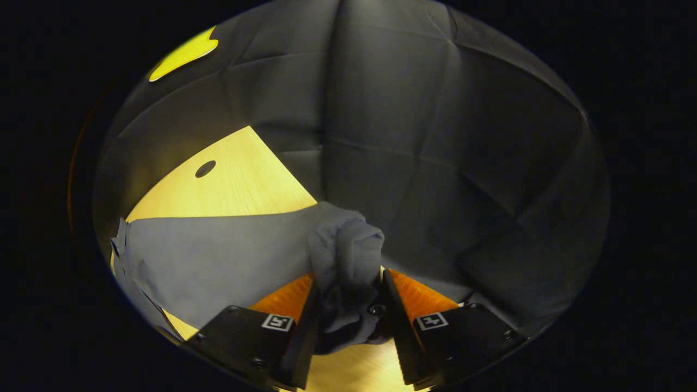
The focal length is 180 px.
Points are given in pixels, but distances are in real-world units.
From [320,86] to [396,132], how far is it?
0.26 metres

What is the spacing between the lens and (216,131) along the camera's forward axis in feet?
1.07

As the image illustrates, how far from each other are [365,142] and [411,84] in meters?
0.22

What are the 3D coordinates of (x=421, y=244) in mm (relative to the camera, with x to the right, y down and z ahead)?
(264, 183, 586)

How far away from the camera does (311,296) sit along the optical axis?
91 millimetres

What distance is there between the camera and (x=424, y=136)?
0.36 meters

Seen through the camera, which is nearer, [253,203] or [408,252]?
[253,203]

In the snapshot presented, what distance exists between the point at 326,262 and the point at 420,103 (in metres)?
0.39

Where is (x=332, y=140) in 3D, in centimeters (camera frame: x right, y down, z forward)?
(-5.0, -20.4, 49.7)

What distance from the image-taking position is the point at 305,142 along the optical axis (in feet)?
1.69

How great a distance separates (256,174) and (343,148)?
12.05 inches

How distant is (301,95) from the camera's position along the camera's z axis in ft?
1.27

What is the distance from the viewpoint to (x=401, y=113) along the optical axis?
1.142 feet

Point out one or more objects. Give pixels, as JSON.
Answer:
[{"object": "sleeve cuff", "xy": [346, 256]}]

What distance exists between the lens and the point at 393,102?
33.5 cm

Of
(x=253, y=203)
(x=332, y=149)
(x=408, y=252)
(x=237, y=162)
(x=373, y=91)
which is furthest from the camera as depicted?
(x=408, y=252)

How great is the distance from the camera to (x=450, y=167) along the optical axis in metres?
0.37

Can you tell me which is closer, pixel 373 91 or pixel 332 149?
pixel 373 91
